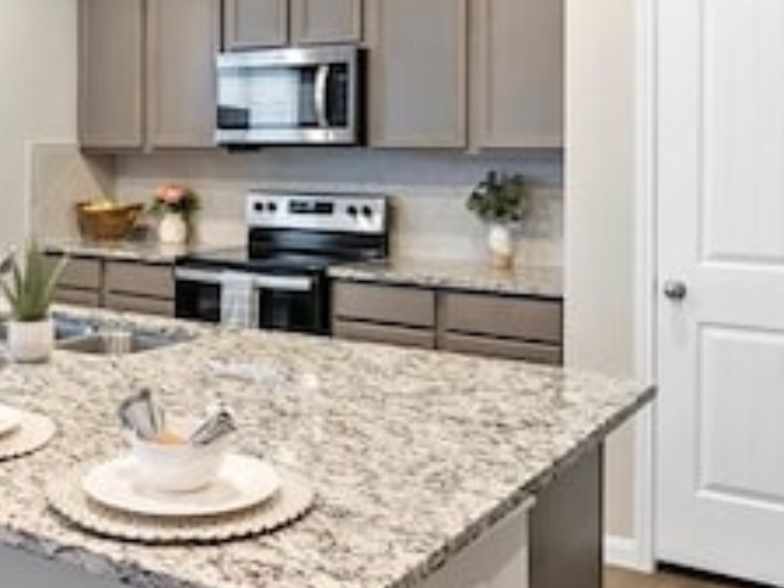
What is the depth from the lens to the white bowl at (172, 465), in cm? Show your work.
Edge pixels: (129, 462), (221, 470)
Real size across the line of sight: about 12.1 cm
Size in the image = sqrt((221 - 129)^2 + (470 - 462)^2) = 92 px
Focal length: about 1100 px
Distance from the camera = focal length * real size / size in the image = 1100 * 12.1 / 92 = 144.7 cm
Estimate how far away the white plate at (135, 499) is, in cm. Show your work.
Edge pixels: (79, 489), (283, 484)
Real size across the line of sight: about 27.0 cm
Size in the image = sqrt((283 - 79)^2 + (489 - 484)^2) = 204 px
Distance from the camera = focal length * real size / size in the image = 1100 * 27.0 / 204 = 145.6 cm
